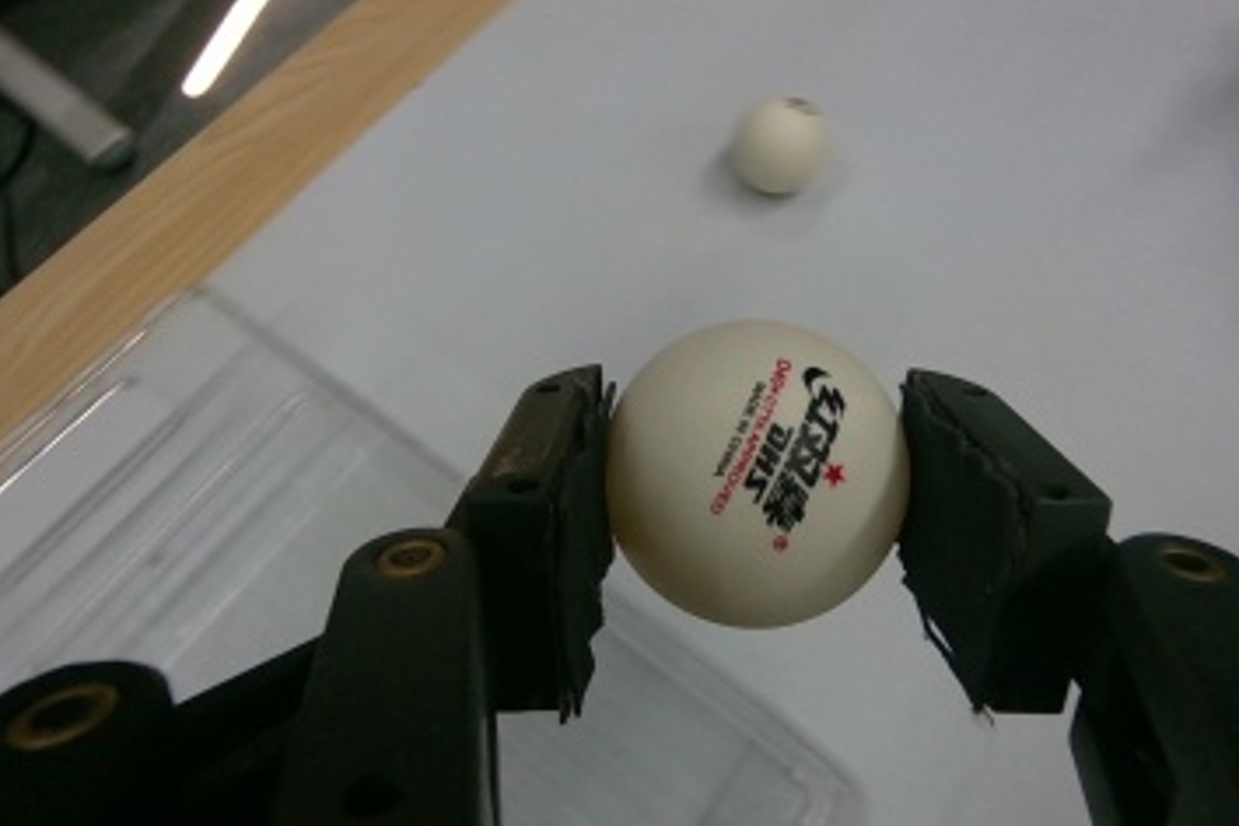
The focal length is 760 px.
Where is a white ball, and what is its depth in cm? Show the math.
Pixel: (778, 152)
Opposite edges: (780, 99), (780, 194)
Size in pixels = 194 − 99 = 95 px
Actual size ≈ 3.7 cm
Distance = focal length × actual size / size in pixels = 760 × 3.7 / 95 = 29.6 cm
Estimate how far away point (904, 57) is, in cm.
36.8
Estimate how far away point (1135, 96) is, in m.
0.351
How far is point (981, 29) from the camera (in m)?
0.372
